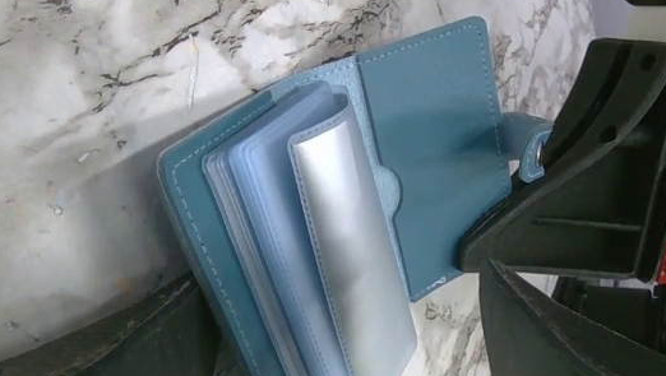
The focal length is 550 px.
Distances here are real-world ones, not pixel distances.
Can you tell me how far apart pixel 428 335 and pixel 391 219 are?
0.267 feet

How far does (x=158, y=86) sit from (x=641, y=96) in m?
0.179

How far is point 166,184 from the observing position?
0.120 meters

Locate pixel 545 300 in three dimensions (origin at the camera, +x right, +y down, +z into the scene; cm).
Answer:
(4.3, 2.3, 10.9)

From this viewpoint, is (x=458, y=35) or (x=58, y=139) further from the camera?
(x=458, y=35)

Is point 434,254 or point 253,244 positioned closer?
point 253,244

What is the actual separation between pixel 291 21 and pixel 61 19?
7.8 centimetres

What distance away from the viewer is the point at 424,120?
0.204 m

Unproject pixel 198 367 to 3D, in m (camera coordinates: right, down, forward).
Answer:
(-0.030, 0.040, 0.125)

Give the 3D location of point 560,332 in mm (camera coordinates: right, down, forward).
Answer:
(39, 25, 91)

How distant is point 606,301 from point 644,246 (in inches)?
9.66

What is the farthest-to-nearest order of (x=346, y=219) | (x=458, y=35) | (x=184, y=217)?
(x=458, y=35) > (x=346, y=219) > (x=184, y=217)

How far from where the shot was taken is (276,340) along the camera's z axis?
140 mm

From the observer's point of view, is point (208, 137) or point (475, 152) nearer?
point (208, 137)

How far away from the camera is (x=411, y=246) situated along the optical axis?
0.704 ft

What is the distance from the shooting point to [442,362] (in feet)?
0.882

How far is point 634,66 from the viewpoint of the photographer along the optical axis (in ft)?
0.717

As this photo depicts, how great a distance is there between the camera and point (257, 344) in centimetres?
13.6

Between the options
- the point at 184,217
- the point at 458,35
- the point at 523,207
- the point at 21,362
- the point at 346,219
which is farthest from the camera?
the point at 523,207

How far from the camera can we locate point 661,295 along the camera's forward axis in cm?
42.8

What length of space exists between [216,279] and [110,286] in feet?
0.082

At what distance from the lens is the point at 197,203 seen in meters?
0.124

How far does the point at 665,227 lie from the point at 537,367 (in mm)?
157
